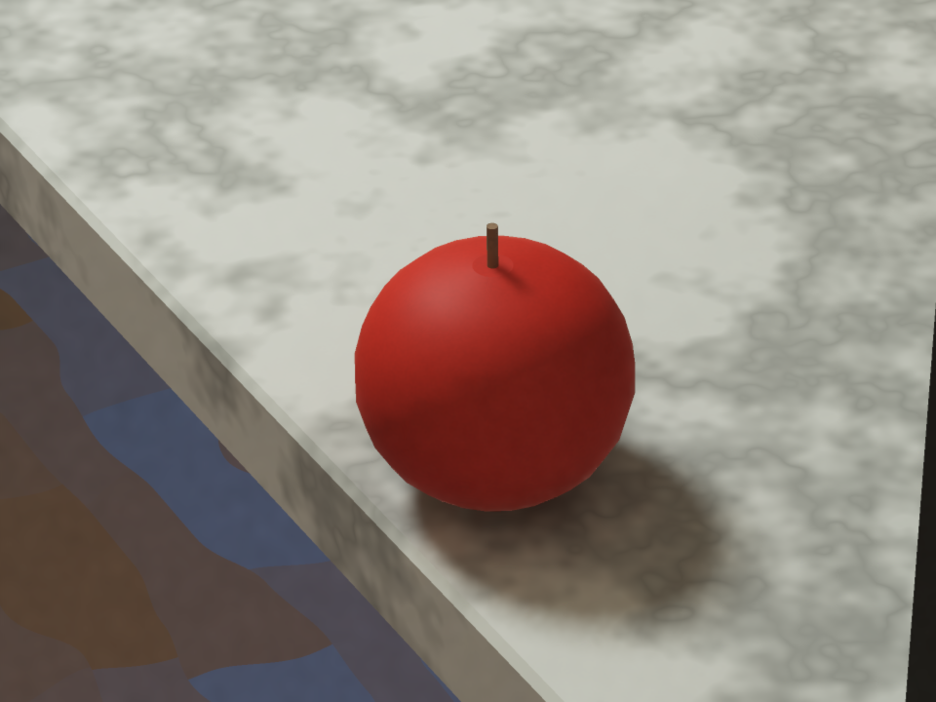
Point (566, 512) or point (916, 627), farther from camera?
Point (566, 512).
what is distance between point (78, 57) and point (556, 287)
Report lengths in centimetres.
About 24 centimeters.
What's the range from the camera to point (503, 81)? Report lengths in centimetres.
About 89 centimeters.
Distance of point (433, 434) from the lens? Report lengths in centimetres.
About 71 centimeters.
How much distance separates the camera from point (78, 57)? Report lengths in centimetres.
About 91 centimeters.
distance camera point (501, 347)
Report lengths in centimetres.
About 71 centimeters.
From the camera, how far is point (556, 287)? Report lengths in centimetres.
About 72 centimeters.
